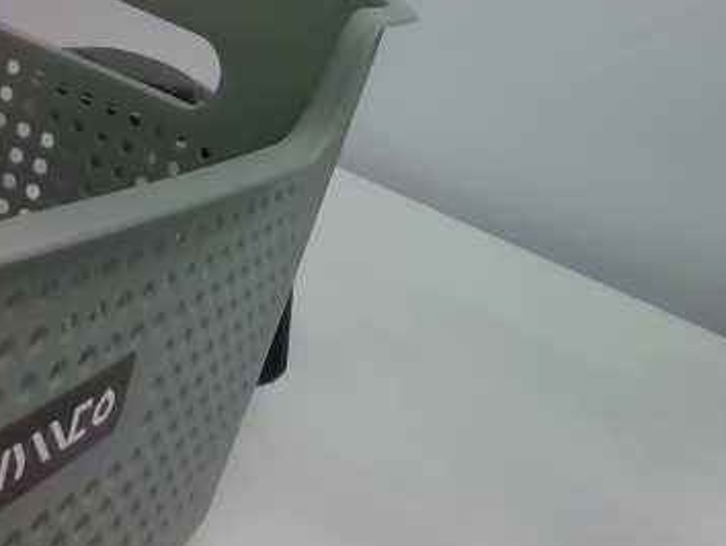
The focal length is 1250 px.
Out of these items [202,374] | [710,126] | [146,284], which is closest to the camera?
[146,284]

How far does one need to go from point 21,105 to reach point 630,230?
1.800ft

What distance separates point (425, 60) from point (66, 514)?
690 mm

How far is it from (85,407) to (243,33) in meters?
0.19

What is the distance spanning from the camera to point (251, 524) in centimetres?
44.6

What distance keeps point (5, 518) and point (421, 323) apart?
17.09 inches

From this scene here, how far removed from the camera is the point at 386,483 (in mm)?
504

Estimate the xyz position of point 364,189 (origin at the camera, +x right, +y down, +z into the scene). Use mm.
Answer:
(1, -60, 892)

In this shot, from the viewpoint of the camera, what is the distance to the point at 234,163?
29.6cm

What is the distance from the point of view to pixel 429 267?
77.5 centimetres

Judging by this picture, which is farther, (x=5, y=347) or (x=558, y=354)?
(x=558, y=354)

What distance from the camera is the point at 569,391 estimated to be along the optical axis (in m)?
0.66

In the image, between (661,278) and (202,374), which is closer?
(202,374)

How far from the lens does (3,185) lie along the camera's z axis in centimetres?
46.7

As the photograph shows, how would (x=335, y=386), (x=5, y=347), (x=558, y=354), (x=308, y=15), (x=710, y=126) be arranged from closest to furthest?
(x=5, y=347) < (x=308, y=15) < (x=335, y=386) < (x=558, y=354) < (x=710, y=126)

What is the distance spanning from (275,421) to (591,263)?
45.4cm

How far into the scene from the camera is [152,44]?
0.78 meters

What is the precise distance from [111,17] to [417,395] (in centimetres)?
30.0

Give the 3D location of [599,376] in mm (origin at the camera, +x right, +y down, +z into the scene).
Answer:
(133, 58, 697)

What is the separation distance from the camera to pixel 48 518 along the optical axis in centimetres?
28.0

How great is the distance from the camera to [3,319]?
8.95 inches

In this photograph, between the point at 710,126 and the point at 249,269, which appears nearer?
the point at 249,269

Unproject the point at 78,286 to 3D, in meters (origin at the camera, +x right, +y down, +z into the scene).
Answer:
(-0.055, 0.003, 0.248)
